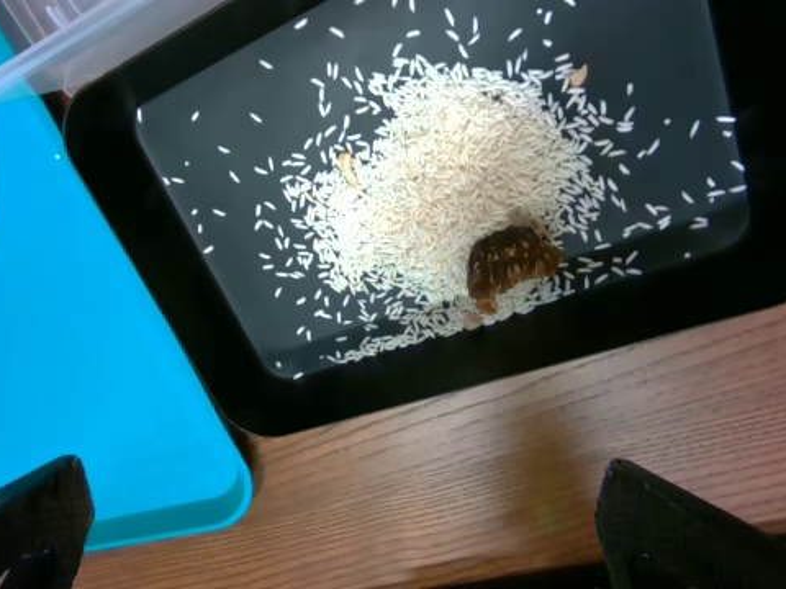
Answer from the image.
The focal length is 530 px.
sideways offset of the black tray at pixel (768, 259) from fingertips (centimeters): 17.4 to the right
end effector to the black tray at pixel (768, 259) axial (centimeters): 13.1
